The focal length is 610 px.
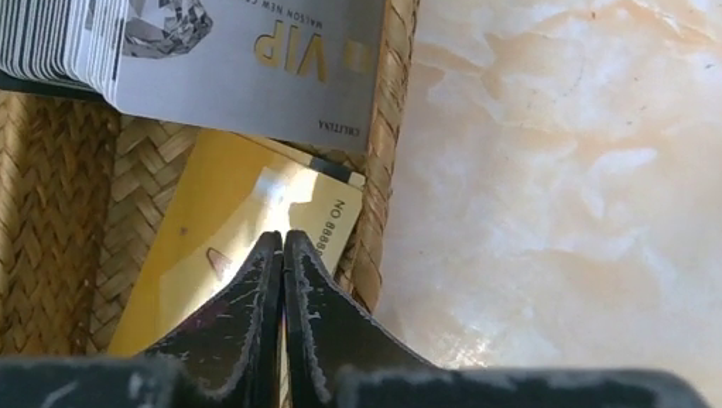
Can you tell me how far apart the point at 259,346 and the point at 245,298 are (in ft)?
0.058

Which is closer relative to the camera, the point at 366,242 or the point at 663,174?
the point at 366,242

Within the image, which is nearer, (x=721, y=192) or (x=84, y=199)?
(x=84, y=199)

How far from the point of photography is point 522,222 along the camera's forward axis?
0.632 feet

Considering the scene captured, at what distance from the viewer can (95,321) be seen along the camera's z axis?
0.192 meters

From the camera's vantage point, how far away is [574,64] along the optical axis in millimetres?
190

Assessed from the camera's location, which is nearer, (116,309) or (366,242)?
(366,242)

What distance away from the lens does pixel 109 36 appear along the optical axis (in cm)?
12.2

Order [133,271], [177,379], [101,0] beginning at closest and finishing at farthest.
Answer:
[177,379] → [101,0] → [133,271]

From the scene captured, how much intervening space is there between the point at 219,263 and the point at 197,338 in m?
0.105

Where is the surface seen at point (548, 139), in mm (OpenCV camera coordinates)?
(57, -20, 191)

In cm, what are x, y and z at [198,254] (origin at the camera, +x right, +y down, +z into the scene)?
(-5.0, 1.6, 18.6)

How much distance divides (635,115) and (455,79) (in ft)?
0.179

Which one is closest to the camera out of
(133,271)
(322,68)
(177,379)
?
(177,379)

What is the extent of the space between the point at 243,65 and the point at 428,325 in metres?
0.098

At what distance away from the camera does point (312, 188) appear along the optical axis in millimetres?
184

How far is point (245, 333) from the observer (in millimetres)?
85

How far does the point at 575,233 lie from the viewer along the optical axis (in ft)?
0.634

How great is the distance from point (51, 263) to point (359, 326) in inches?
4.23

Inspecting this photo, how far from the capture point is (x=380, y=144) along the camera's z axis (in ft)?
0.446

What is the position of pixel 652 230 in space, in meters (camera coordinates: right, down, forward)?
(0.087, 0.008, 0.193)

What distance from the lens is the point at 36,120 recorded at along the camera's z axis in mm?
138

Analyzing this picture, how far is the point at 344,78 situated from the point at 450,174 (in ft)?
0.145
